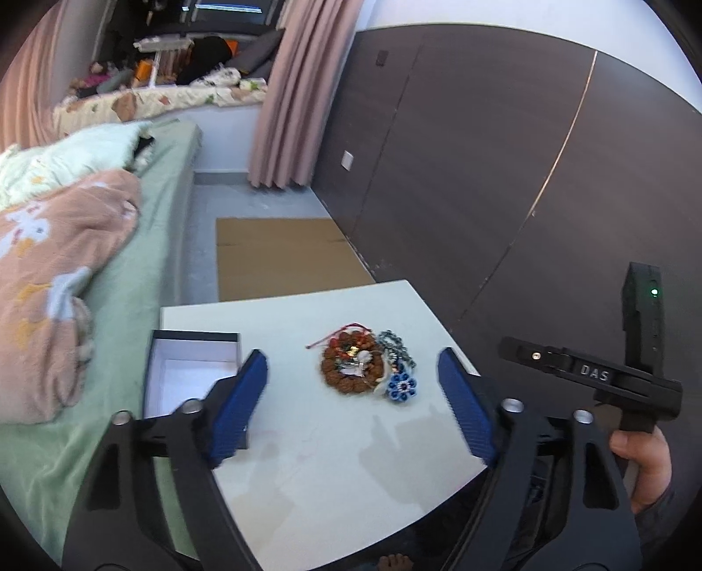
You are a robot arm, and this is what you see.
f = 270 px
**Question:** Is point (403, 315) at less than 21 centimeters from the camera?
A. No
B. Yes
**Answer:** A.

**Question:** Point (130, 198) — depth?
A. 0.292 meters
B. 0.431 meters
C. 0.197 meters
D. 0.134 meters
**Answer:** B.

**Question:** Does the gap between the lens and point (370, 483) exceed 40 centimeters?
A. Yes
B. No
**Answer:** B.

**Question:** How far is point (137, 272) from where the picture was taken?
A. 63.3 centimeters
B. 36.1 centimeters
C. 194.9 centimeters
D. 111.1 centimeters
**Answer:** B.

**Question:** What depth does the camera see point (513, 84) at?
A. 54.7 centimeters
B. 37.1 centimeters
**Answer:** A.

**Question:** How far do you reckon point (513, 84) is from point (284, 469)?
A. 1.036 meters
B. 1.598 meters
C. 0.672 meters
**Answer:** A.

